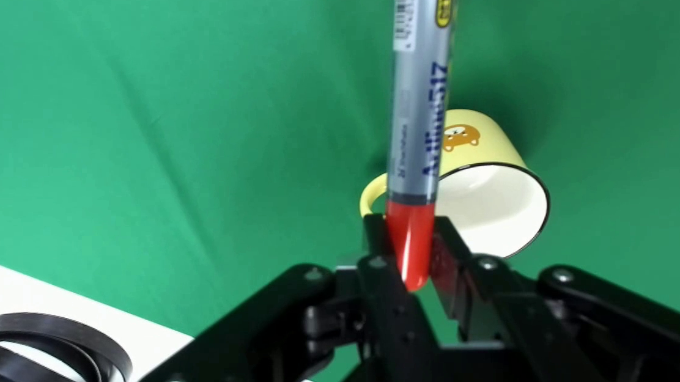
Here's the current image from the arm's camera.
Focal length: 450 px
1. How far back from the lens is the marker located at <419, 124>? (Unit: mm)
139 millimetres.
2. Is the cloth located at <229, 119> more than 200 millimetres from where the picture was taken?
Yep.
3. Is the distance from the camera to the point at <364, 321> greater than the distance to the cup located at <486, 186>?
Nope.
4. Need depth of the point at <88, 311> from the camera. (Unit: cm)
50.5 centimetres.
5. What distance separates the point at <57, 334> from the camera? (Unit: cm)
51.1 centimetres.
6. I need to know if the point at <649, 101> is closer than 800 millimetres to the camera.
Yep.
